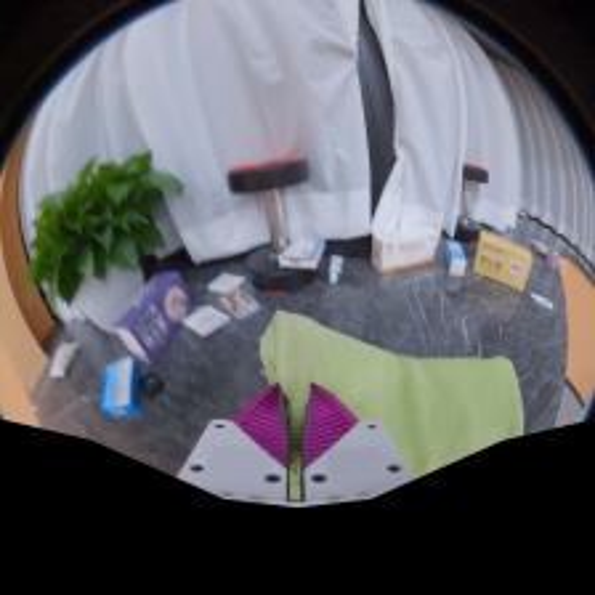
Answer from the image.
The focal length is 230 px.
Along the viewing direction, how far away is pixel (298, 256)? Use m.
0.459
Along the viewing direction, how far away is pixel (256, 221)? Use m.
0.560
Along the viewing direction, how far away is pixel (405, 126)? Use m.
0.383
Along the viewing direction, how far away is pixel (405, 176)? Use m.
0.459
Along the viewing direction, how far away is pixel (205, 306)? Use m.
0.484
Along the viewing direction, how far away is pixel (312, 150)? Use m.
0.410
